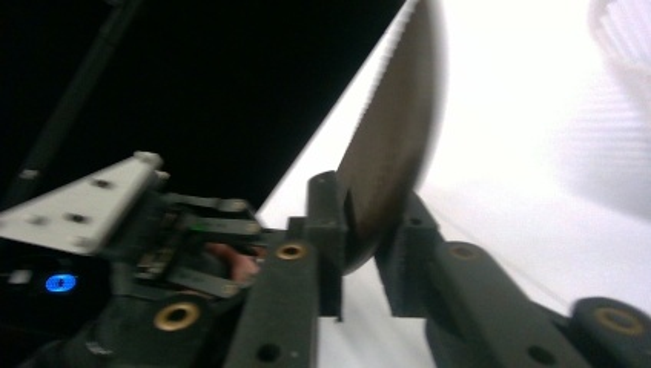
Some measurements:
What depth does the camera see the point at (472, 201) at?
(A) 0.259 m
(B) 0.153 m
(A) 0.259 m
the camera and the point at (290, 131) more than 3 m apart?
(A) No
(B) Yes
(A) No
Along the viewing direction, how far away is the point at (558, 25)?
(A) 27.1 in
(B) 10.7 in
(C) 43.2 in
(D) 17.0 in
(B) 10.7 in
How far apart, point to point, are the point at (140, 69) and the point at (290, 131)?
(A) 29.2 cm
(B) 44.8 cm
(B) 44.8 cm
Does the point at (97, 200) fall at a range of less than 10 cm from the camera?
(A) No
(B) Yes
(A) No
